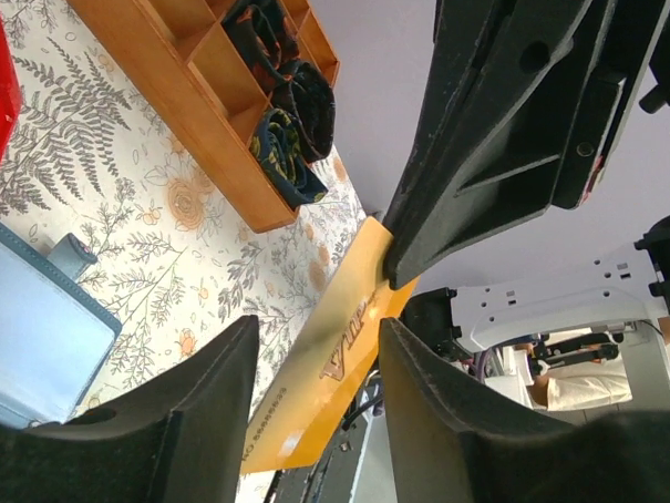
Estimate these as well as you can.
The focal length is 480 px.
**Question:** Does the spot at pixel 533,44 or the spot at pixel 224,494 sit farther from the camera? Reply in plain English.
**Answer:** The spot at pixel 533,44 is the more distant one.

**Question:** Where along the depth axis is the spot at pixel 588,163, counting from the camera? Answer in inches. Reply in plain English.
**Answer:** I'd estimate 6.8 inches.

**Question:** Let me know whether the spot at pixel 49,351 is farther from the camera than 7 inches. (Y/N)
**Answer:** Y.

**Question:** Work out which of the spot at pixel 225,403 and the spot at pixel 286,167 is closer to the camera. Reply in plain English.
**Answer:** The spot at pixel 225,403, I think.

